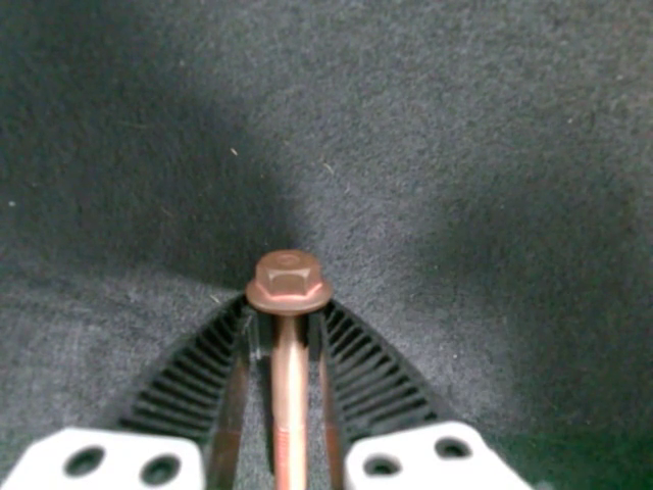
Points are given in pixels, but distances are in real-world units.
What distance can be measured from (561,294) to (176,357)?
0.11 meters

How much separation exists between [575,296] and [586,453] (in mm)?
51

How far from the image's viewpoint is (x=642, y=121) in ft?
0.42

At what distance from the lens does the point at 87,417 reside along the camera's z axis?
130mm

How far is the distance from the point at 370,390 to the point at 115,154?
0.09 meters

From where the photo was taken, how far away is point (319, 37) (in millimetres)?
120

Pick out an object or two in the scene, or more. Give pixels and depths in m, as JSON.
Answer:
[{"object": "bolt", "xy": [291, 287], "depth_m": 0.107}]

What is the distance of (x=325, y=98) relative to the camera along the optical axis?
122mm

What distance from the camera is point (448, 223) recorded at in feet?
0.42

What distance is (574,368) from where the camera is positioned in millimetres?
137

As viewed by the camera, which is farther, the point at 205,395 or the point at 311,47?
the point at 311,47

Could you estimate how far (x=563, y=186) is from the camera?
12.9 cm

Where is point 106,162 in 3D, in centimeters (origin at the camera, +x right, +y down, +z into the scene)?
(-5.5, -2.0, 12.3)

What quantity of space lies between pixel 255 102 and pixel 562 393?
12.2 cm

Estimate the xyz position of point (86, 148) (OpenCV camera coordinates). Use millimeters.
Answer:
(-61, -24, 123)

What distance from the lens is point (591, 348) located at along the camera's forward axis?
0.449 feet

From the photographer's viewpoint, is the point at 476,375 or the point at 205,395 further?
the point at 476,375

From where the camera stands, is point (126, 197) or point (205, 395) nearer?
point (205, 395)
